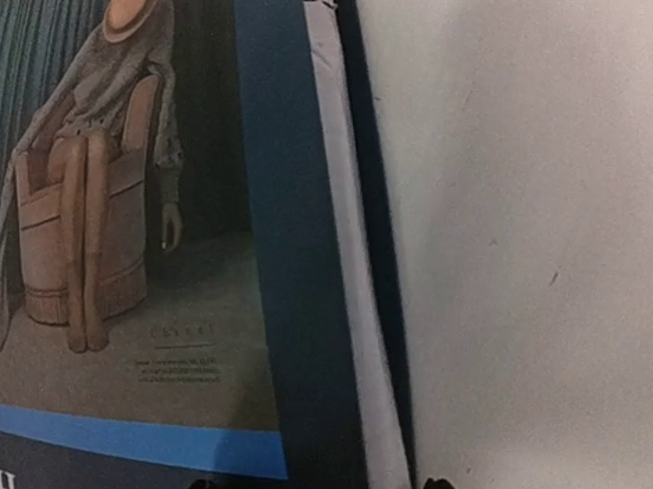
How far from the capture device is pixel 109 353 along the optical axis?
106mm

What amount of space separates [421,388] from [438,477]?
0.077ft

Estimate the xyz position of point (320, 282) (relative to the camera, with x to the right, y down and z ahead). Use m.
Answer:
(-0.001, 0.007, 0.084)

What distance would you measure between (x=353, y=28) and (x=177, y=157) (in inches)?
2.58

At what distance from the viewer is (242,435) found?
0.286ft

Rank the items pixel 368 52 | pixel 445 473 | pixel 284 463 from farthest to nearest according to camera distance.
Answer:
pixel 368 52, pixel 445 473, pixel 284 463

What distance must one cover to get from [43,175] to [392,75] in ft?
0.348

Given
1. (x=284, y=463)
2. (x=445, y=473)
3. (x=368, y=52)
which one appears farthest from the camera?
(x=368, y=52)

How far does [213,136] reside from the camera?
97 mm

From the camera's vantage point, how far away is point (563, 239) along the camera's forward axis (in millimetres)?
98

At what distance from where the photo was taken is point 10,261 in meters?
0.131

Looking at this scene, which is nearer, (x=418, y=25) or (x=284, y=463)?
(x=284, y=463)

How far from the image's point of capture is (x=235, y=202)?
9.3 cm

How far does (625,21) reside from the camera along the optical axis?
3.67 inches

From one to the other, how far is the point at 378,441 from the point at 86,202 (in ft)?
0.303

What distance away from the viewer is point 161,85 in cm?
10.5

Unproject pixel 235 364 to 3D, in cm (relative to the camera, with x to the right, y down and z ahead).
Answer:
(-1.8, 2.3, 8.9)

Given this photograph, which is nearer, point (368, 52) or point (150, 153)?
point (150, 153)

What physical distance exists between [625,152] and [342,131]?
66 mm

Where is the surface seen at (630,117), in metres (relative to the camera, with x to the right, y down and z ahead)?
(0.071, -0.030, 0.092)

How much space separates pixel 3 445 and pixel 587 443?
0.181 m

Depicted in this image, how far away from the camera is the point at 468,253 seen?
0.108 meters
